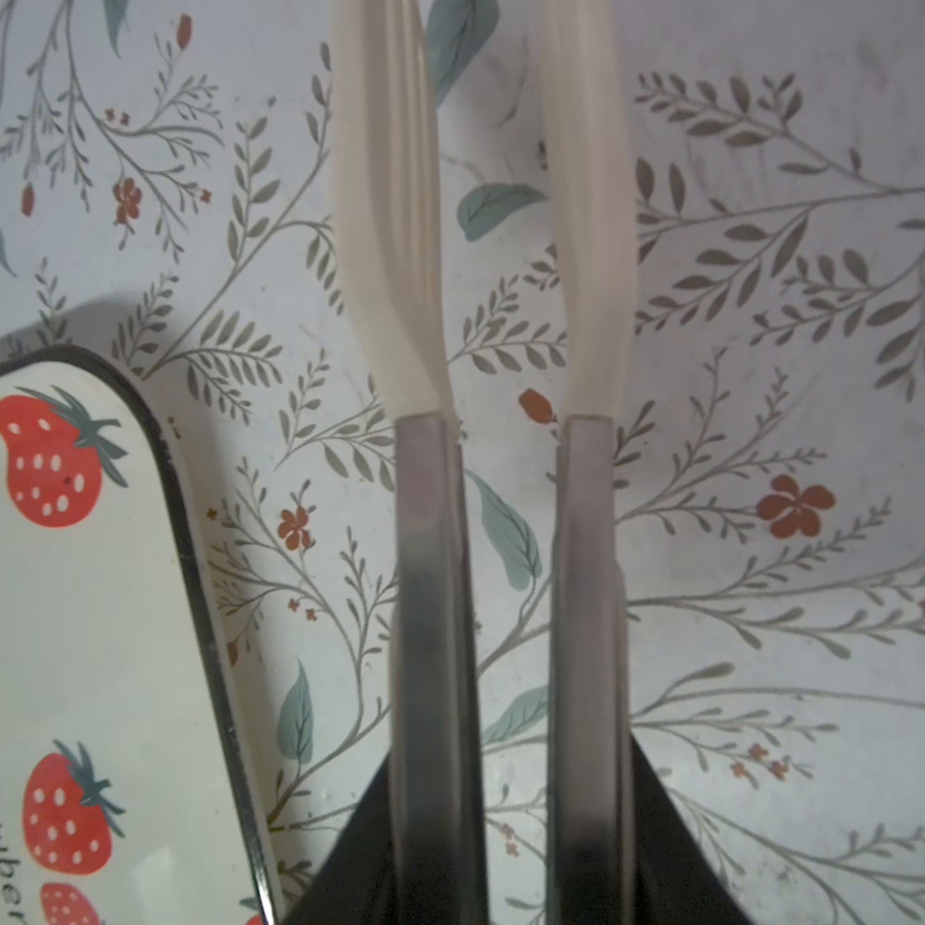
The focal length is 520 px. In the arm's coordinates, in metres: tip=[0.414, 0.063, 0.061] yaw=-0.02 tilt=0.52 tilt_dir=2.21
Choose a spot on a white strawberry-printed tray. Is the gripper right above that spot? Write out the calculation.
White strawberry-printed tray: at (10, 708)
Spot straight below the gripper: (566, 644)
Error right in the image ≈ -0.227 m
Error up in the image ≈ -0.054 m
Image right, in the arm's axes = (cos(yaw), sin(yaw)) = (cos(-0.02), sin(-0.02)) = (1.000, -0.020)
Image up, in the arm's axes = (-sin(yaw), cos(yaw)) = (0.020, 1.000)
Move = error right × image right + error up × image up = -0.227 × (1.000, -0.020) + (-0.054) × (0.020, 1.000) = (-0.228, -0.049) m
Target = tip + move = (0.414, 0.063) + (-0.228, -0.049) = (0.186, 0.014) m
Length of the move = √((-0.228)² + (-0.049)²) = 0.233 m
Lined up (within 0.02 m)? 0.233 ≥ 0.02, so no
